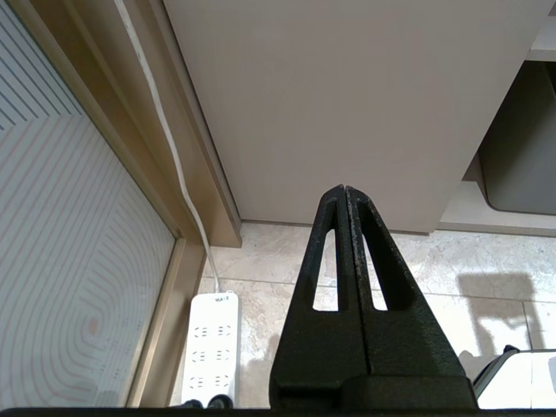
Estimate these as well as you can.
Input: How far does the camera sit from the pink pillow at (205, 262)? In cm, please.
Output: Not in view
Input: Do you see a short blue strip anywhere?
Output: No
Input: Find a power strip and give the pixel.
Output: (211, 347)
